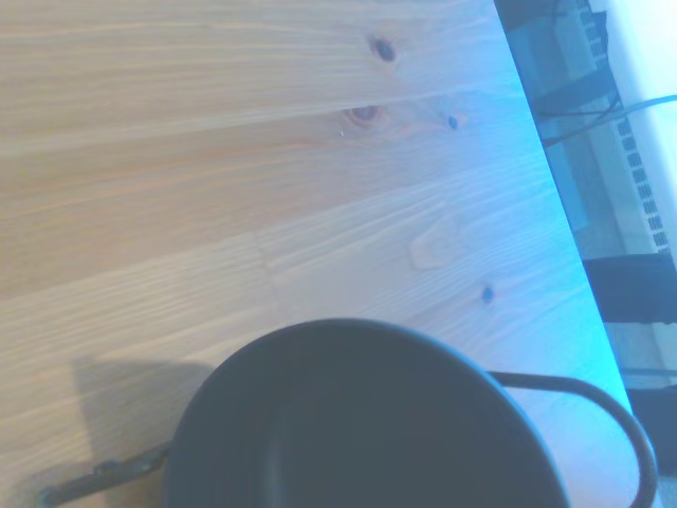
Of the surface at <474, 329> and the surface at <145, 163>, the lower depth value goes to the surface at <145, 163>.
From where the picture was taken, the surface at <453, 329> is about 340 mm away.
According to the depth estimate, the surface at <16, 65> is 229 mm from the camera.
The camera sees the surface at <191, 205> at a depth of 259 mm.
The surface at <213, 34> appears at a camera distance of 285 mm.
